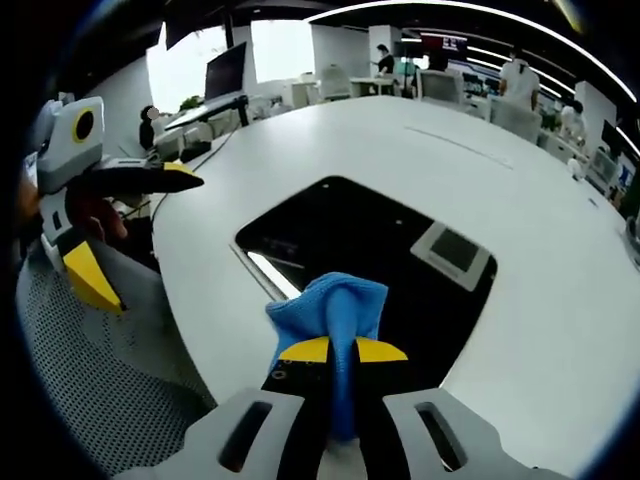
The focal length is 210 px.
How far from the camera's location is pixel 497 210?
0.716 feet

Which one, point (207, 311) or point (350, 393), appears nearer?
point (350, 393)

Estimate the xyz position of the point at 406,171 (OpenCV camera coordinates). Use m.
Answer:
(0.109, -0.109, 0.286)

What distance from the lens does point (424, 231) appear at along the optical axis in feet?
0.628

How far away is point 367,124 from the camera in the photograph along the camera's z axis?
1.567ft

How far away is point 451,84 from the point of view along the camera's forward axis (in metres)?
1.245

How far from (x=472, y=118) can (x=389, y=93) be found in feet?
11.723

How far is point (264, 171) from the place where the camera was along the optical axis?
0.317 metres

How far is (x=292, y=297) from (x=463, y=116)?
100.1cm

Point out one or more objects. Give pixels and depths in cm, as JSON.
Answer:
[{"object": "cloth", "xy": [335, 300], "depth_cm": 12.0}]

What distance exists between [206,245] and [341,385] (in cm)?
20.3

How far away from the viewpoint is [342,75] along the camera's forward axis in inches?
108.07

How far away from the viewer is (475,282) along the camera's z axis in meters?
0.147

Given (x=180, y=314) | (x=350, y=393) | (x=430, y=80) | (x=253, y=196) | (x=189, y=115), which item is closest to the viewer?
(x=350, y=393)

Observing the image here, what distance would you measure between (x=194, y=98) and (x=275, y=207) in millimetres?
2776

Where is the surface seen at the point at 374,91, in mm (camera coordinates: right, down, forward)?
(890, -3274, 3555)

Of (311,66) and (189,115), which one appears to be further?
(311,66)

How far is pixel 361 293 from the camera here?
0.408 ft
